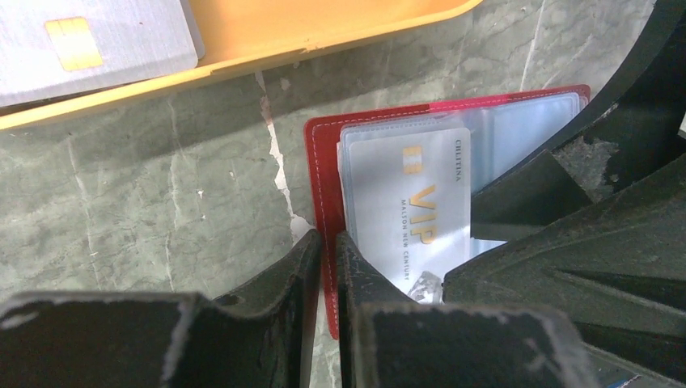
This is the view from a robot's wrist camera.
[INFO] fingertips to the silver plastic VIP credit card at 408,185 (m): 0.041
